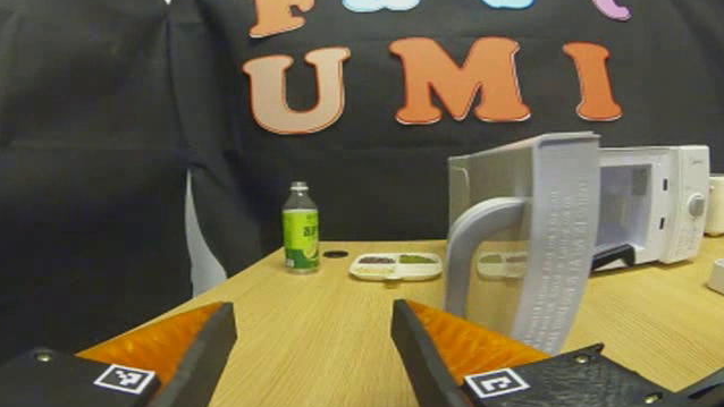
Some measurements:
Tell which is farther away: the point at (x=292, y=48) or the point at (x=226, y=392). Tell me briefly.
=> The point at (x=292, y=48), by depth.
Which of the point at (x=437, y=188) or the point at (x=143, y=373) is the shorter distance from the camera? Tell me briefly.
=> Should be the point at (x=143, y=373).
Depth comparison between the point at (x=73, y=70) and the point at (x=132, y=318): which is farther? Answer in a sentence.
=> The point at (x=132, y=318) is deeper.
How far off is the point at (x=44, y=95) from whoever took this picture? Tell me briefly.
=> 570mm, roughly.
What is the distance between the point at (x=73, y=70) and the point at (x=437, y=188), measured point to point? Tell me briefly.
=> 1078mm or so.
